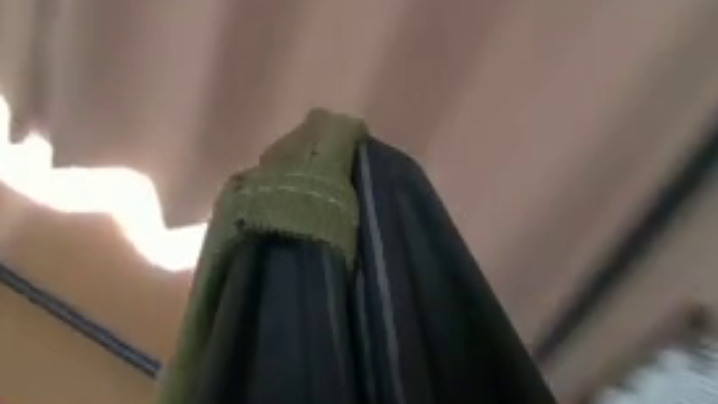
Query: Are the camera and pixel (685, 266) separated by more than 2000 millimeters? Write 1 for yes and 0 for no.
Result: 0
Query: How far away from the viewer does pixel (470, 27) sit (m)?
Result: approximately 0.837 meters
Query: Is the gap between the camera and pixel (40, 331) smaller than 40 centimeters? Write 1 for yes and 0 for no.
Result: 0
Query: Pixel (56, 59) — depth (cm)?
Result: approximately 102.2 centimeters
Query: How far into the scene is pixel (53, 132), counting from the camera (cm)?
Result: approximately 109.0 centimeters
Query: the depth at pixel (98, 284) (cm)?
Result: approximately 102.0 centimeters
